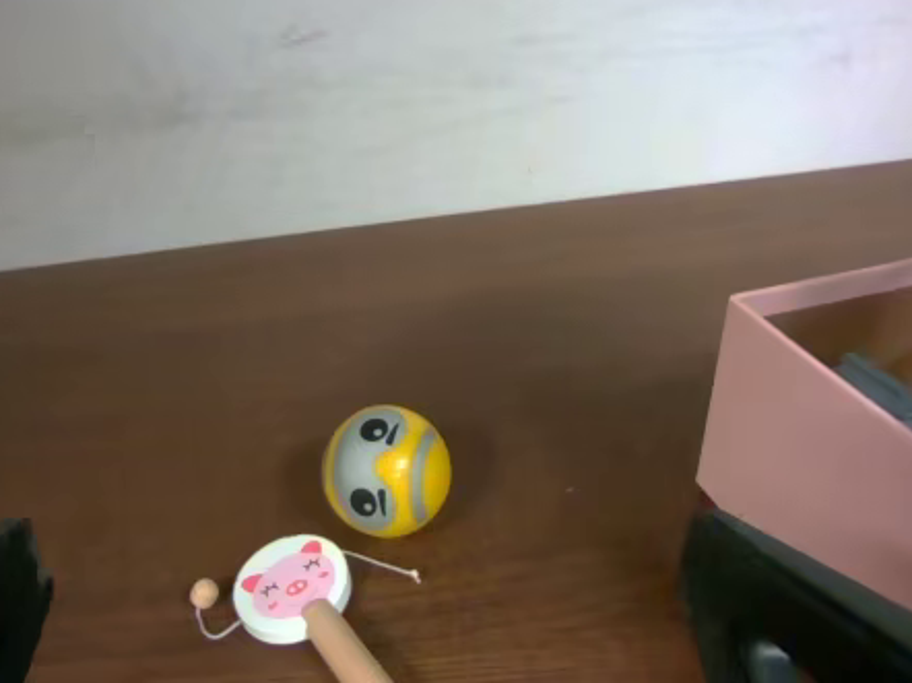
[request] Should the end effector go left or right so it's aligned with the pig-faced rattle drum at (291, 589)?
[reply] left
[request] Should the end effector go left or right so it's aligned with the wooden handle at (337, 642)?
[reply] left
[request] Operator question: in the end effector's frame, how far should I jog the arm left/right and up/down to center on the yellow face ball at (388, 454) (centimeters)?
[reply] 0.8 cm to the right, then 10.5 cm down
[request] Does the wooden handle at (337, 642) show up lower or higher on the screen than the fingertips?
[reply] lower
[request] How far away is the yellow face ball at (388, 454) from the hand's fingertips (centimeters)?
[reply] around 18.8 cm
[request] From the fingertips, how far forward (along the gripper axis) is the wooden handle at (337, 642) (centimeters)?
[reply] around 10.3 cm
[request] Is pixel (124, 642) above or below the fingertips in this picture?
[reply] below
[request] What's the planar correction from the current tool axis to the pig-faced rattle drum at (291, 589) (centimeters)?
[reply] 3.2 cm to the left, then 15.4 cm down
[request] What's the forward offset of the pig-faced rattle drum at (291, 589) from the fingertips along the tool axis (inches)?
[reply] around 5.1 in
